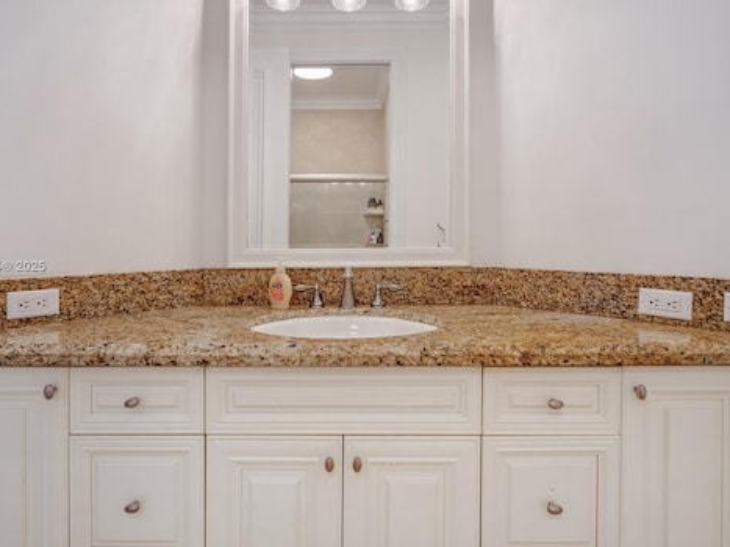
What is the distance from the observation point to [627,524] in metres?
1.08

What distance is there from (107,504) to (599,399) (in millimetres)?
1084

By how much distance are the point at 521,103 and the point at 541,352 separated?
38.1 inches

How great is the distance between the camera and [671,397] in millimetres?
1077

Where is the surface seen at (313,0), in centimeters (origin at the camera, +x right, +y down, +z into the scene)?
(-18, -95, 167)

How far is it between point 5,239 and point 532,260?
1549 mm

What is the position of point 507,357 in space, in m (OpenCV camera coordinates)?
(0.30, 0.18, 1.05)

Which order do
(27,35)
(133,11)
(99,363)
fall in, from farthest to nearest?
(133,11) > (27,35) > (99,363)

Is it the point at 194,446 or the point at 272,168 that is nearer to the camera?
the point at 194,446

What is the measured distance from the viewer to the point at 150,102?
1510 mm

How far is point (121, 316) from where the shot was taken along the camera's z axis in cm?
142

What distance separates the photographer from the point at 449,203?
1.71 meters

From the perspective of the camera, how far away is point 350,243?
5.52 feet

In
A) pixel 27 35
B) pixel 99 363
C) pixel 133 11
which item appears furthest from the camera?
pixel 133 11

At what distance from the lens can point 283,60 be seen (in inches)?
65.7

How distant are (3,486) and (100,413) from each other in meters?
0.26

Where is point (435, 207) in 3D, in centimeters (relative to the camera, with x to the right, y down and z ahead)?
(24, -23, 171)

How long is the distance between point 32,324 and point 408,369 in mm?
995

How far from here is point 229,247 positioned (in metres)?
1.67

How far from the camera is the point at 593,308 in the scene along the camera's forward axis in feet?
4.90

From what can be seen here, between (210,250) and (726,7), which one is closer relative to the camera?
(726,7)

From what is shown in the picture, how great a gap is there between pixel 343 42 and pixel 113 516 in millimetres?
1535

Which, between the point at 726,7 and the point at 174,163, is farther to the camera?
the point at 174,163
